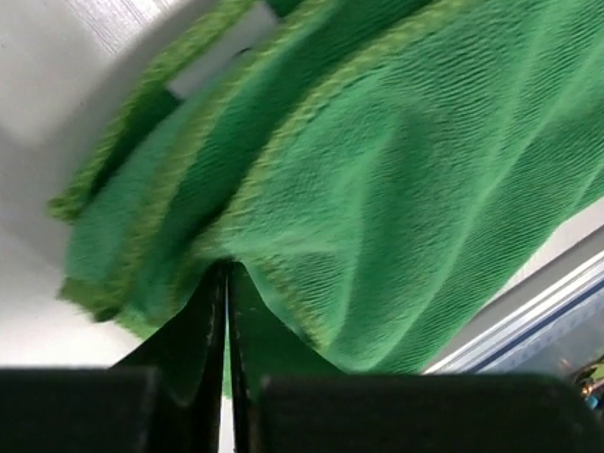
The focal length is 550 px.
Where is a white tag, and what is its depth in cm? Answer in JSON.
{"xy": [222, 49], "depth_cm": 11.4}
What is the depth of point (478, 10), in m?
0.119
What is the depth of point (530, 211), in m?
0.190
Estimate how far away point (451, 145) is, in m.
0.142
